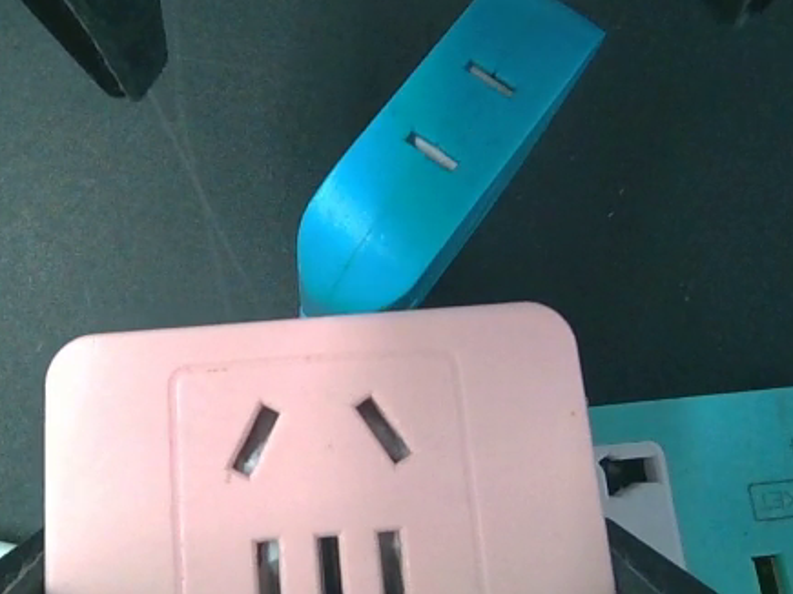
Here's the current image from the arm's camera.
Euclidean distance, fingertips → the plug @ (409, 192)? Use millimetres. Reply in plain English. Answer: The gap from the gripper tips to the plug @ (409, 192) is around 49 mm.
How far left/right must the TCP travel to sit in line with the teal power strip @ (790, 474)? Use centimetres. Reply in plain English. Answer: Centering the tool tip on the teal power strip @ (790, 474) calls for a sideways translation of 8.6 cm right.
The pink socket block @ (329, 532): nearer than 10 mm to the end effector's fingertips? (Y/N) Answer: N.
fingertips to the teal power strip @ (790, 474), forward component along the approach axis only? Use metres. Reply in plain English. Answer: Ignoring sideways offset, the teal power strip @ (790, 474) is ahead of the fingertips along the gripper's axis by 0.036 m.
